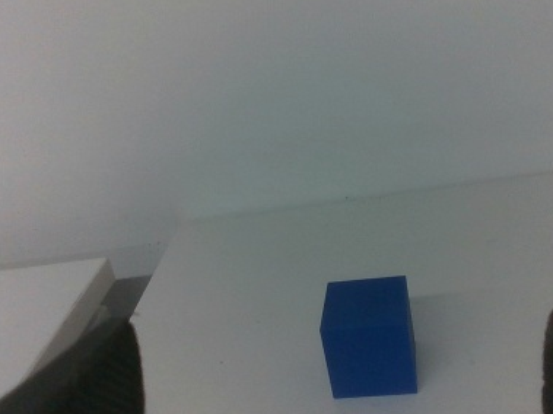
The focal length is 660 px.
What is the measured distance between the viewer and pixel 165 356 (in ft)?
1.556

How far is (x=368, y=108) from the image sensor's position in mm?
602

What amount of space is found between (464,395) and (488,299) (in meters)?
0.096

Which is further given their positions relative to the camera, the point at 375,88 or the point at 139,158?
the point at 139,158

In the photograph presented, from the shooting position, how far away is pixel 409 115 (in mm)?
601

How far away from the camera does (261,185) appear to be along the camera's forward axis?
0.650 metres

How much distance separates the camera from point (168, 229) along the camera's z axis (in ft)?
2.245

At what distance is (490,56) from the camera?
22.34 inches

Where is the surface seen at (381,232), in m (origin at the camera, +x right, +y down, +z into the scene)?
(0.092, 0.022, 0.574)

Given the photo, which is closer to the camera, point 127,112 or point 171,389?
point 171,389

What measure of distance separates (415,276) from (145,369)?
0.678 ft

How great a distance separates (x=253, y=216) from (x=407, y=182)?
15.5cm

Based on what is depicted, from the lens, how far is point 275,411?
1.313 feet

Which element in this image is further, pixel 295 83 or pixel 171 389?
pixel 295 83

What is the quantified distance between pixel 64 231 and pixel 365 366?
16.49 inches

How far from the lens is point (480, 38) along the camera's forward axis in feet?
1.843

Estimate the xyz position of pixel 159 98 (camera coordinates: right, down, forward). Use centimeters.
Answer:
(-10.8, -10.1, 61.9)
